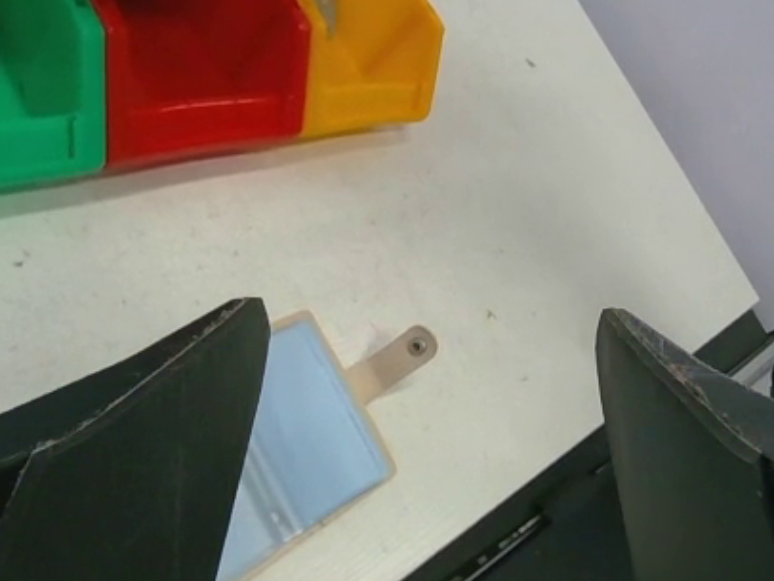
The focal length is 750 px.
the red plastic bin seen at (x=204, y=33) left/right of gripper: left
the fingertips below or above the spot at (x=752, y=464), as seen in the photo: above
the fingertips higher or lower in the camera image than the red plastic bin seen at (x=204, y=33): lower
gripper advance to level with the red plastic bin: 303mm
